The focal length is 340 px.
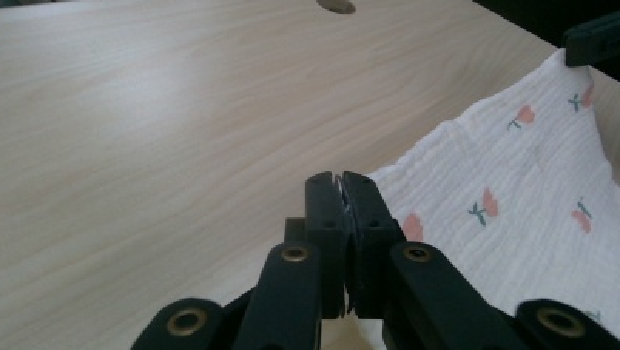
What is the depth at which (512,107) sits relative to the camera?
0.230 m

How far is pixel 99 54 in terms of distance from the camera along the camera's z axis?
0.251 m

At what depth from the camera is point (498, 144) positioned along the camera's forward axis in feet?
0.721

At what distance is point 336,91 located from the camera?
0.947 ft

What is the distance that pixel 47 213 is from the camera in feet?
0.550

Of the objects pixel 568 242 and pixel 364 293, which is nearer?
pixel 364 293

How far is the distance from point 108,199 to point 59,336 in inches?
2.74

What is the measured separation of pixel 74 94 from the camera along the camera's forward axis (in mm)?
221

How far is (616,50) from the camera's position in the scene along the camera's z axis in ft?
0.777

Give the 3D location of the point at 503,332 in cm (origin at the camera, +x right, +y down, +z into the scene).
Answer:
(3.0, 2.4, 5.1)

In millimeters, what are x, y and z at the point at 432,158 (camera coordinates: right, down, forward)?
(68, -9, 188)

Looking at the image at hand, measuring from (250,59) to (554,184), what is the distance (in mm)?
254

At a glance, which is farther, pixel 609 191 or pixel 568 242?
pixel 609 191

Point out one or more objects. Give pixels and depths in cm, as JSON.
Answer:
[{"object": "cloth", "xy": [518, 195], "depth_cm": 22.0}]

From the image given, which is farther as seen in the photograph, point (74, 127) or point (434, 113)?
point (434, 113)

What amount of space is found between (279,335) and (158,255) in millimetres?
136

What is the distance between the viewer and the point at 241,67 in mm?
281

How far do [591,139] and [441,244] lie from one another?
0.178 m
